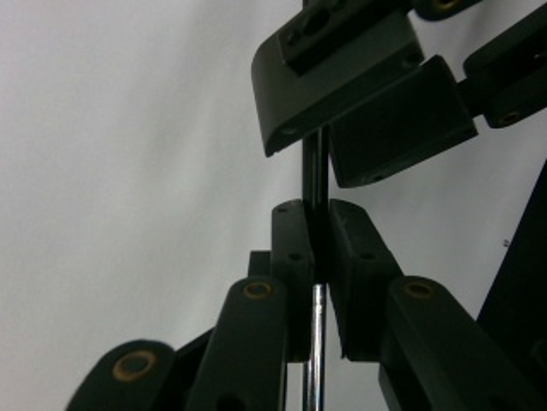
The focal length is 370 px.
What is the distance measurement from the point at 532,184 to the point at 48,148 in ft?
0.693

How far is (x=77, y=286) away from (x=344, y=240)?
0.426 ft

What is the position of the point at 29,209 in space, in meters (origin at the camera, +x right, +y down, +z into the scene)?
(-0.102, 0.002, 0.157)

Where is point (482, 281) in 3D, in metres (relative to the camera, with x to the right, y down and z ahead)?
(0.095, 0.035, 0.165)

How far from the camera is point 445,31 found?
15.8 cm

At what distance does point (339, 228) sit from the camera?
8.4cm

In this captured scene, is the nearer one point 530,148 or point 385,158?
point 385,158

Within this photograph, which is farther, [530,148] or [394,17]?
[530,148]

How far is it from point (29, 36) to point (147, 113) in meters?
0.056

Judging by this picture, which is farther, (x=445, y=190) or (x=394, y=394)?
(x=445, y=190)

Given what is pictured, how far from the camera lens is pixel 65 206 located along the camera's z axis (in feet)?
0.515

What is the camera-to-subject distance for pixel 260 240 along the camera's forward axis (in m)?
0.160

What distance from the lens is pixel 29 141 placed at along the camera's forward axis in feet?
0.508

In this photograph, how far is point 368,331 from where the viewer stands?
2.84 inches

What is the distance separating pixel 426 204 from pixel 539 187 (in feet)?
0.174

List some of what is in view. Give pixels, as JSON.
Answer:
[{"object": "slim metal rod", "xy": [315, 341]}]

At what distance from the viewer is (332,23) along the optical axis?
60 mm

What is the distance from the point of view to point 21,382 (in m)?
0.160
